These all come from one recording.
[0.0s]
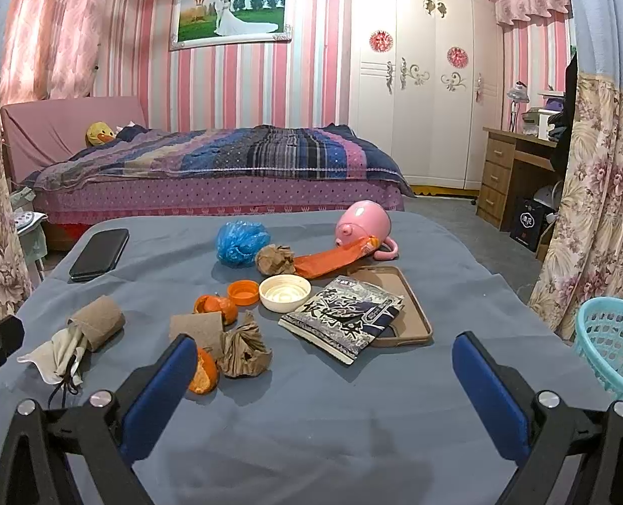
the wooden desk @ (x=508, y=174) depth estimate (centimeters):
183.2
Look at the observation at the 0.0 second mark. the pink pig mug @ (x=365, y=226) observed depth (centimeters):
44.7
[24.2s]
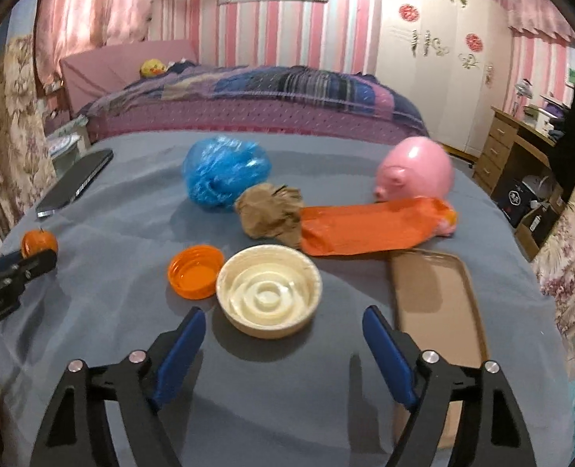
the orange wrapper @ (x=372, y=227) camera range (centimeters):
17.3
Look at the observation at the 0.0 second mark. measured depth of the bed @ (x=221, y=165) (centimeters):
128.9
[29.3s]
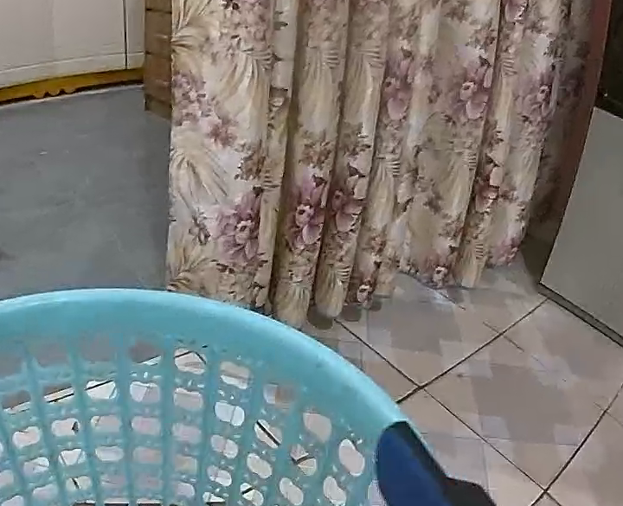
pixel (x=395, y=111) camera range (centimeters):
85.9
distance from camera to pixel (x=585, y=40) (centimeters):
126.3
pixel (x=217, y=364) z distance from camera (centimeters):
24.4
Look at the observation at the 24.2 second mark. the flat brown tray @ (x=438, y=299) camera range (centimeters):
14.5
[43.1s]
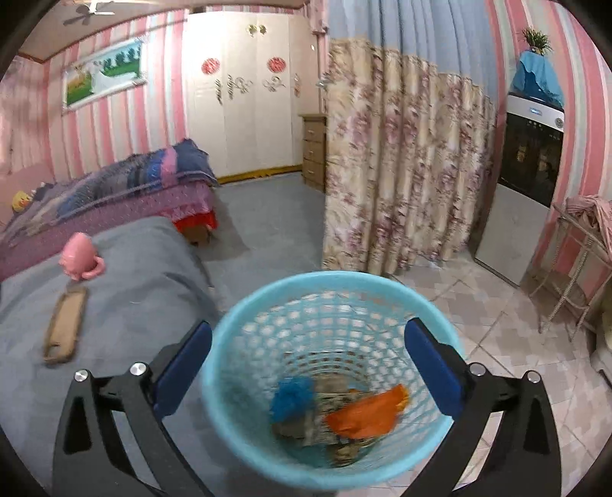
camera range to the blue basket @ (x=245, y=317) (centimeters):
24.6
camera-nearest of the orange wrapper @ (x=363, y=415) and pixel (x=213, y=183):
orange wrapper @ (x=363, y=415)
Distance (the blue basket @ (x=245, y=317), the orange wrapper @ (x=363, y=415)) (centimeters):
18.8
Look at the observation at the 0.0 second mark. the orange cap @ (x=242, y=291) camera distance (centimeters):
37.4
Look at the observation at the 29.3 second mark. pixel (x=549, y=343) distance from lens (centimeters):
113.2
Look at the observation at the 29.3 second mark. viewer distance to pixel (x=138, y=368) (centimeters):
24.7
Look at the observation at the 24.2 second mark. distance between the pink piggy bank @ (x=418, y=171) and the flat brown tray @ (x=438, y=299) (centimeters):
10.8
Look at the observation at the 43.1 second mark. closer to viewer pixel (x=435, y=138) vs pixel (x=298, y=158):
pixel (x=435, y=138)
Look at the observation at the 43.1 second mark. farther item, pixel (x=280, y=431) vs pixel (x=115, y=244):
pixel (x=115, y=244)
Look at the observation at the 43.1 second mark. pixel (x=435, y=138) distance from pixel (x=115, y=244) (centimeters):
107.9
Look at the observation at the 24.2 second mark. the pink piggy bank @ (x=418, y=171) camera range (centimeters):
18.2
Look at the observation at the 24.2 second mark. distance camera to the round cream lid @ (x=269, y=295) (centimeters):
13.6
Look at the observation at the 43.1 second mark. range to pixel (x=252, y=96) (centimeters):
213.2
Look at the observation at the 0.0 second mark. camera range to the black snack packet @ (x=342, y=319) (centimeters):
29.7
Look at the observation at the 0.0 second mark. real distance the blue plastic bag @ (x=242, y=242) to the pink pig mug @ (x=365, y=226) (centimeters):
17.8
